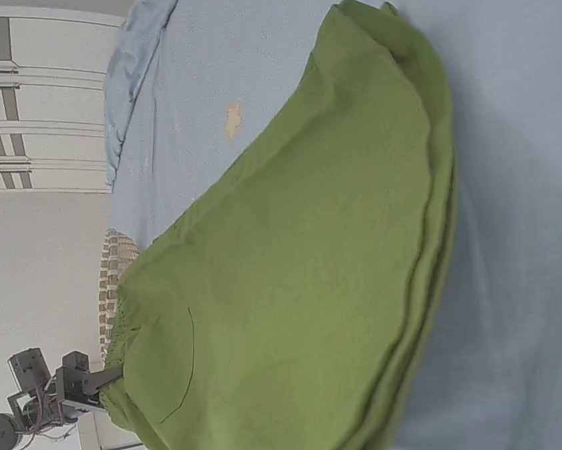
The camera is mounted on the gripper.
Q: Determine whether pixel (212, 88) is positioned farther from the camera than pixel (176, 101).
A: No.
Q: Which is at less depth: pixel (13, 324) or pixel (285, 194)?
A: Pixel (285, 194).
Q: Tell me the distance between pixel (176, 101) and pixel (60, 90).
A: 55.9 inches.
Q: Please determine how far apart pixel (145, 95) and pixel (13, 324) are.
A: 110.8 inches.
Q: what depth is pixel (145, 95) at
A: 32.5 inches.
